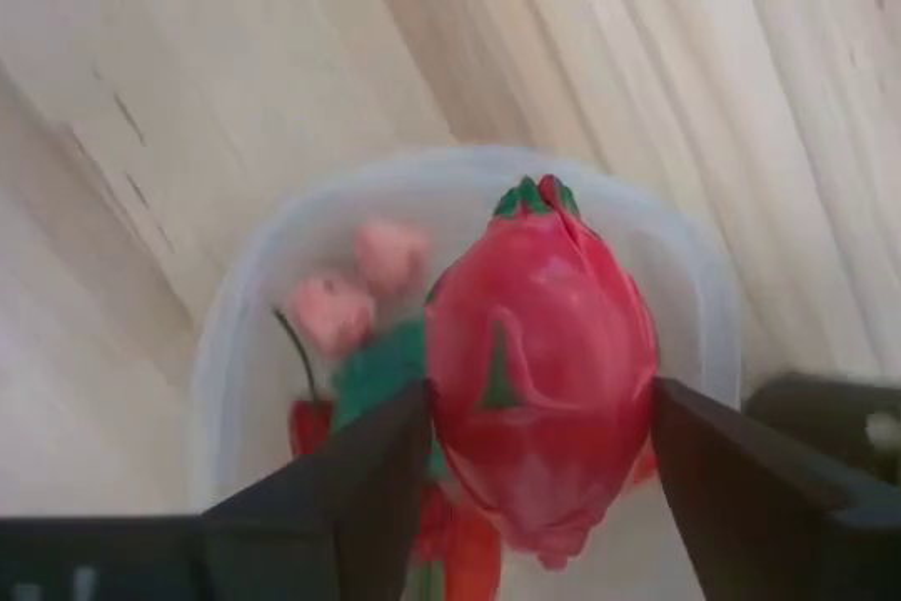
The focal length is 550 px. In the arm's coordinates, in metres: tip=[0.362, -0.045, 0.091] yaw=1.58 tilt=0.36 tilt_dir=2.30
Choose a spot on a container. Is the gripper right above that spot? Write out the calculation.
Container: pixel (252, 334)
Where the gripper would land: (550, 397)
Error right in the image ≈ -0.070 m
Error up in the image ≈ -0.001 m
Image right, in the arm's axes = (cos(yaw), sin(yaw)) = (cos(1.58), sin(1.58)) = (-0.009, 1.000)
Image up, in the arm's axes = (-sin(yaw), cos(yaw)) = (-1.000, -0.009)
Move = error right × image right + error up × image up = -0.070 × (-0.009, 1.000) + (-0.001) × (-1.000, -0.009) = (0.002, -0.070) m
Target = tip + move = (0.362, -0.045) + (0.002, -0.070) = (0.364, -0.115) m
Length of the move = √(0.002² + (-0.070)²) = 0.070 m
Lined up (within 0.02 m)? 0.070 ≥ 0.02, so no
